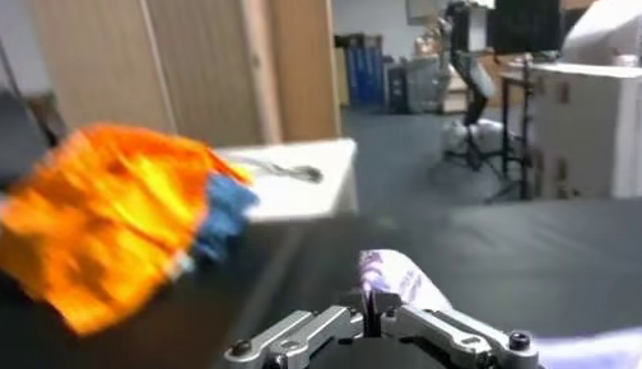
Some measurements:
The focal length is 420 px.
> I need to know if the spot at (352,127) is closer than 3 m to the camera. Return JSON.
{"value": false}
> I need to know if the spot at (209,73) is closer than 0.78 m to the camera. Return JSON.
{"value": false}
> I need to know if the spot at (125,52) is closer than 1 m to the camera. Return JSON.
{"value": false}
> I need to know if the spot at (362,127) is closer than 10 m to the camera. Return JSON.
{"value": true}
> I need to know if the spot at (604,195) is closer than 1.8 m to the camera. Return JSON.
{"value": true}
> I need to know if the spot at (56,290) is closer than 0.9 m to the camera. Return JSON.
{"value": true}
